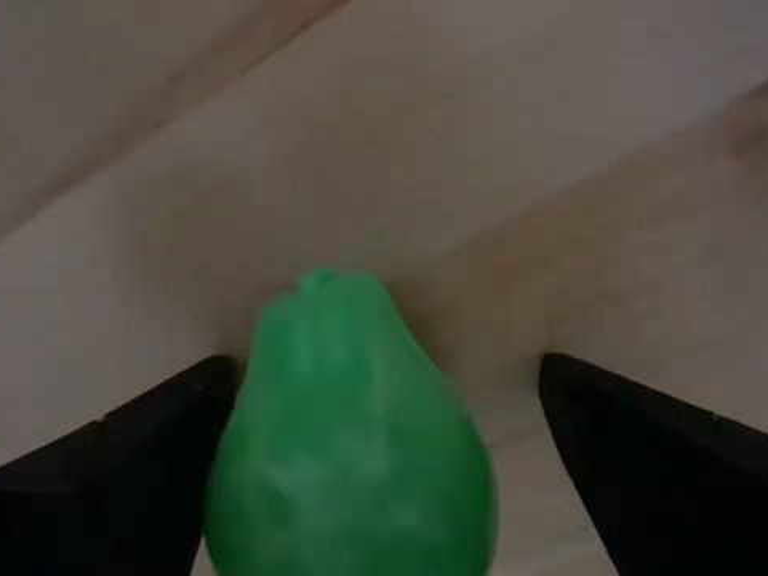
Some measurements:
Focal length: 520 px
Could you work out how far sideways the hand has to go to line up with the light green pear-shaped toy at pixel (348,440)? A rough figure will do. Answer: Left: 1 centimetre.
